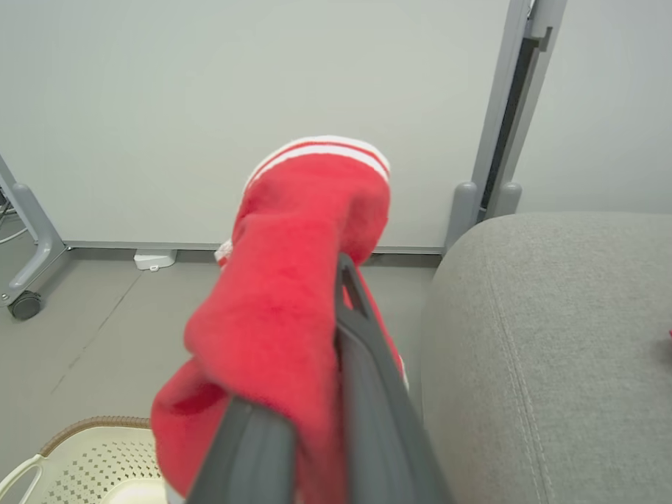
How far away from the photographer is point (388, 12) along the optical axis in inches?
20.07

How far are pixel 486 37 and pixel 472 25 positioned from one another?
29 mm

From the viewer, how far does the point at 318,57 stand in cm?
55.4

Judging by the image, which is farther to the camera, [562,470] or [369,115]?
[369,115]

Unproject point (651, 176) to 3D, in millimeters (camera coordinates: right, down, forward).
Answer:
(572, -136, 644)

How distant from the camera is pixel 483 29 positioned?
1.694ft

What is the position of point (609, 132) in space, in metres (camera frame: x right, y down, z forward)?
(0.460, -0.201, 0.599)

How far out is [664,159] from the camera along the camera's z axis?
62.0cm

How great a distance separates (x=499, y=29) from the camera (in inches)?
20.29

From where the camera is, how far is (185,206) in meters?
0.756

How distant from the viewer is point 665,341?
261 millimetres

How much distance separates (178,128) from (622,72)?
738 mm

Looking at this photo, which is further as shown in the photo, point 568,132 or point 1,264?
point 1,264

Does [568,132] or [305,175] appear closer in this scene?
[305,175]

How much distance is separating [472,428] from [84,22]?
2.490 ft

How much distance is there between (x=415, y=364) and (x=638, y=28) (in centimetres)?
62.5

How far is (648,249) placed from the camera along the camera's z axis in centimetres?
34.3

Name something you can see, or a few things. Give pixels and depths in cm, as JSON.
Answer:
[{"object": "castor", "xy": [26, 305], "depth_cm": 74.7}]
